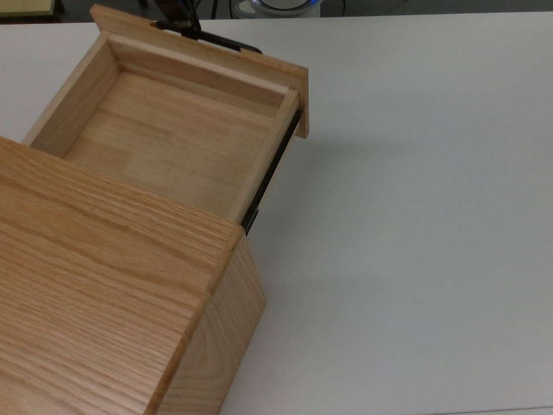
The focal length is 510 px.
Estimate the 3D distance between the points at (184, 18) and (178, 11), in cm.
1.8
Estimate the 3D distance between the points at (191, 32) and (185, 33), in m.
0.009
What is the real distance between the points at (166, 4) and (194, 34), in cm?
8.7
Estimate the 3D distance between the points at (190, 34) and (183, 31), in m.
0.010
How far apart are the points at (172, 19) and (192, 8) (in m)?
0.051
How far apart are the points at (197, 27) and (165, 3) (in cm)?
10.6
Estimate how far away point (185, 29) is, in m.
0.693
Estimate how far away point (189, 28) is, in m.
0.693
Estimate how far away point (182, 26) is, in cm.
69.0
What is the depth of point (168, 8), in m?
0.635
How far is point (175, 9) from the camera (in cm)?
63.6
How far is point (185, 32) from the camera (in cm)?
69.7
